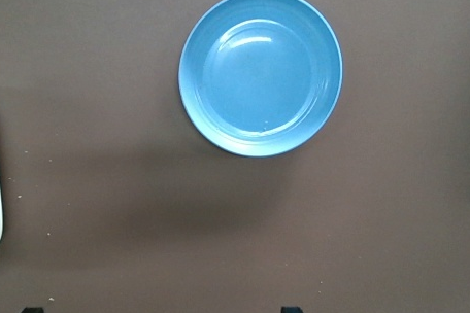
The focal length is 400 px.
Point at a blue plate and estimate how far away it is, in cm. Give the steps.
Location: (261, 64)
Endpoints: (179, 73), (341, 73)
Apparent size = 341 - 179 = 162 px
Physical size ≈ 19.6 cm
Depth = focal length * physical size / apparent size = 400 * 19.6 / 162 = 48.4 cm
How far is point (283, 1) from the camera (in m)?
0.467
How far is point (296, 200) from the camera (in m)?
0.546
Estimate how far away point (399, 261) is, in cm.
57.3
